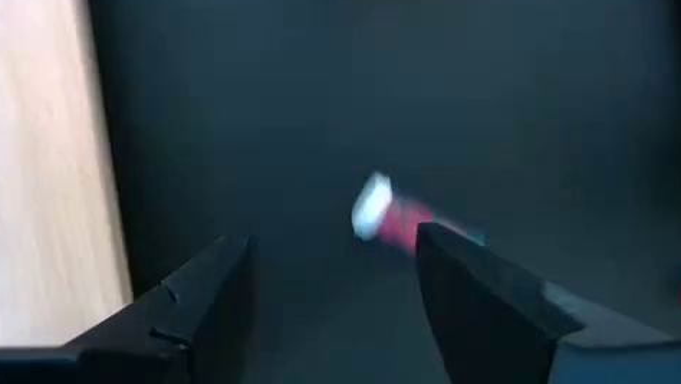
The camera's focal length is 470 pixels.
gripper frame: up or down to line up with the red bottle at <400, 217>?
Go down.
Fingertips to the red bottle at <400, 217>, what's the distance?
I'd put it at 14.4 cm.
